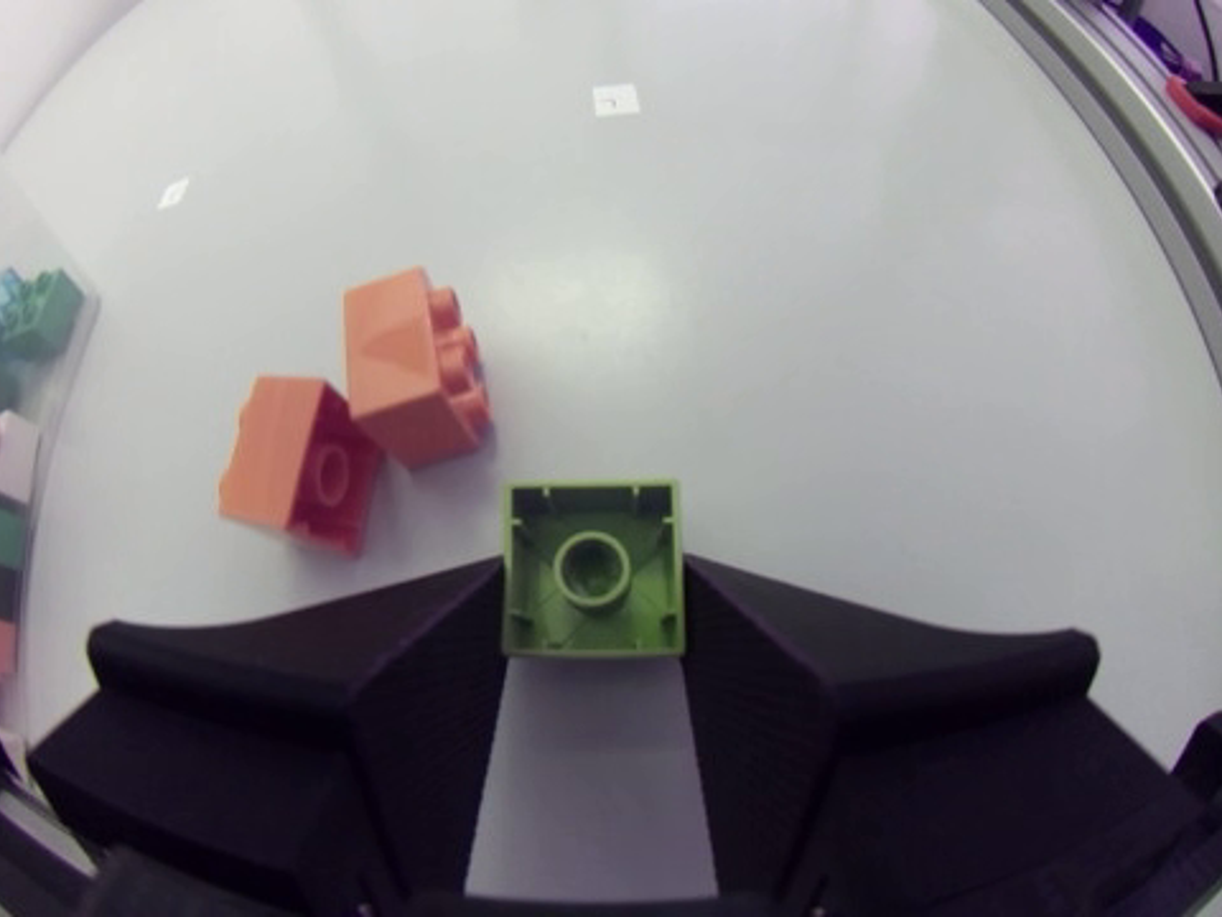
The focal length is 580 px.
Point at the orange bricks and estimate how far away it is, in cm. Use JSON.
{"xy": [413, 365], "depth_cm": 10.6}
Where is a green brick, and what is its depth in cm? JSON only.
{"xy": [594, 561], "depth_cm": 10.4}
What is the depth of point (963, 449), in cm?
12.0
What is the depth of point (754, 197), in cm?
15.6
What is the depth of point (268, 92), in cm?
21.6
